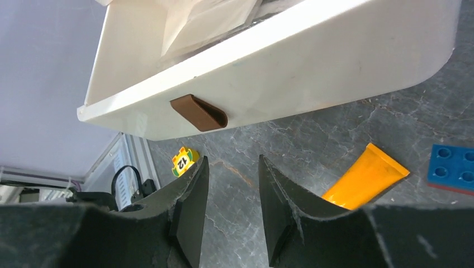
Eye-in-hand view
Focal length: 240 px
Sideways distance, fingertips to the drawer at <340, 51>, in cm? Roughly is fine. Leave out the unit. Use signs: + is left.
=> -5
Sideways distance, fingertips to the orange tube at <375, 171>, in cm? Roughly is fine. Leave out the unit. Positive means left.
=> -14
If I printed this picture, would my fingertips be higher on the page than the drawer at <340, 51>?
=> no
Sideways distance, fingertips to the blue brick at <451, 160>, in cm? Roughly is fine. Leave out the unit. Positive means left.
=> -18
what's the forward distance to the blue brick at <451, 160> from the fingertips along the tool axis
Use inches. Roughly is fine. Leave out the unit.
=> 1
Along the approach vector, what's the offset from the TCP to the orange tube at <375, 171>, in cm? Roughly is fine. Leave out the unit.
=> 4
